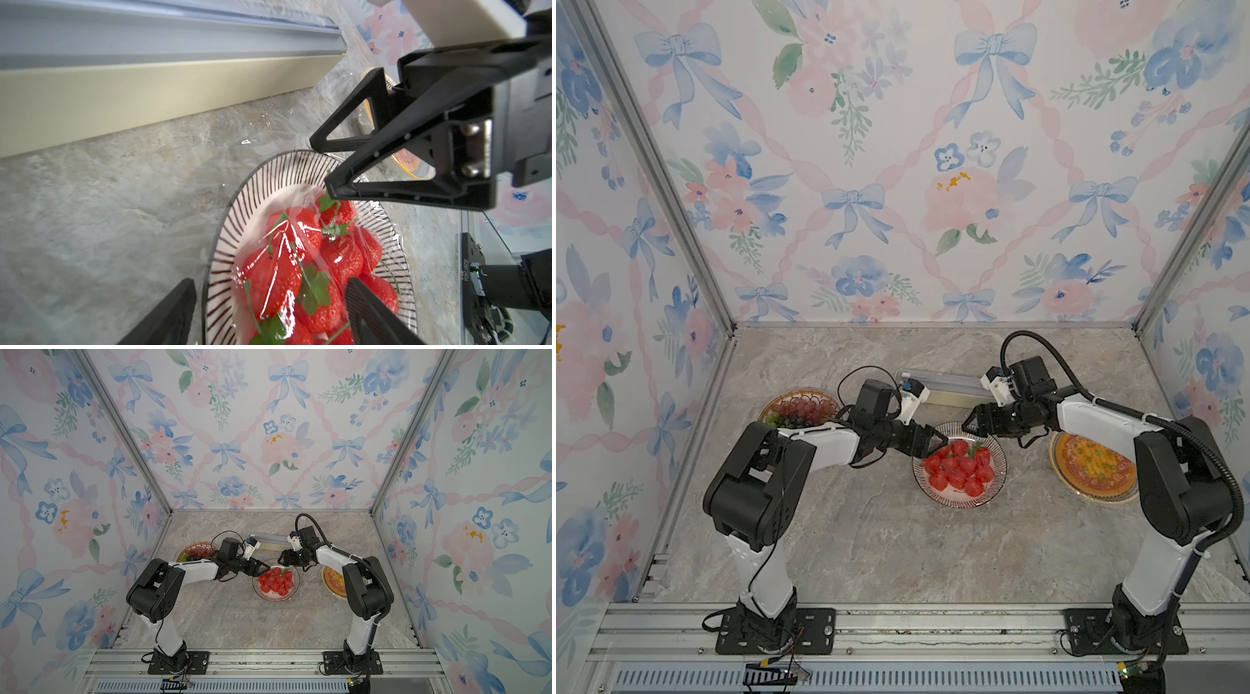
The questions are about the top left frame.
Robot, is the long cream wrap box at (149, 89) under 0.2m from your finger tips? Return JSON. -> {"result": true}
